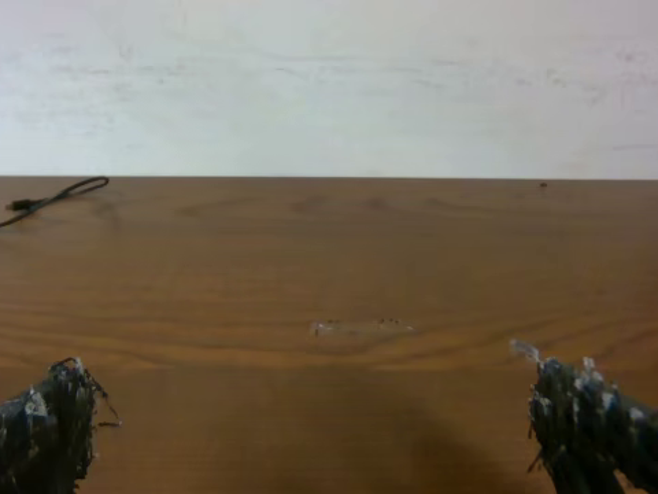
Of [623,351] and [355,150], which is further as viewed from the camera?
[355,150]

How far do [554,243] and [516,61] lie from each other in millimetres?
228

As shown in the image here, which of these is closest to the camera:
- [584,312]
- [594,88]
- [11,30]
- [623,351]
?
[623,351]

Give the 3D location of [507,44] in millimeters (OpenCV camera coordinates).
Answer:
(211, -239, 536)

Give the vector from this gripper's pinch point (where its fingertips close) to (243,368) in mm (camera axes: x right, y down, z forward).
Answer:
(-56, 53, 224)

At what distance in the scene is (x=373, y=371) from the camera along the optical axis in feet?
1.061

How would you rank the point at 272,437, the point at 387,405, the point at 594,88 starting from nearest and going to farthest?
the point at 272,437 < the point at 387,405 < the point at 594,88

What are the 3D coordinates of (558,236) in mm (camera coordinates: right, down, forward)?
(250, -11, 501)

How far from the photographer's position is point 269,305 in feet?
1.250

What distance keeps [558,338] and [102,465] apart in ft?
1.109

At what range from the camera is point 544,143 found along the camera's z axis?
1.972ft

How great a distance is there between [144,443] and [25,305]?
19.2cm

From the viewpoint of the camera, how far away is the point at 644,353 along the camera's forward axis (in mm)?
353

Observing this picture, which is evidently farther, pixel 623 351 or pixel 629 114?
pixel 629 114

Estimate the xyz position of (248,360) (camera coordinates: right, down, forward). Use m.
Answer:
(-0.060, 0.083, 0.326)

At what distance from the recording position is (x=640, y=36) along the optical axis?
1.775 feet

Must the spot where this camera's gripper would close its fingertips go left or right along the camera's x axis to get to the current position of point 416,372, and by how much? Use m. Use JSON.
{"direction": "right", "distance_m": 0.068}

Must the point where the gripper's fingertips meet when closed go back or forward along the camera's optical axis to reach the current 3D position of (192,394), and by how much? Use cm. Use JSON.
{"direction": "forward", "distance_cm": 20.2}

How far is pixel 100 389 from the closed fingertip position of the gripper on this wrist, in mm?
260

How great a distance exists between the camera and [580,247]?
19.02 inches

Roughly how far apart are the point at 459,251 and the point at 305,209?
18.3 centimetres

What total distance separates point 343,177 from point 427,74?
0.541 feet

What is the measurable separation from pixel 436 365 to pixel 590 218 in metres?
0.331

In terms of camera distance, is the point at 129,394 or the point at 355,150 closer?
the point at 129,394

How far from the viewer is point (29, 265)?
0.414 metres

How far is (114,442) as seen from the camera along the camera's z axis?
0.263 meters

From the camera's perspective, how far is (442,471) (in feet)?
0.859
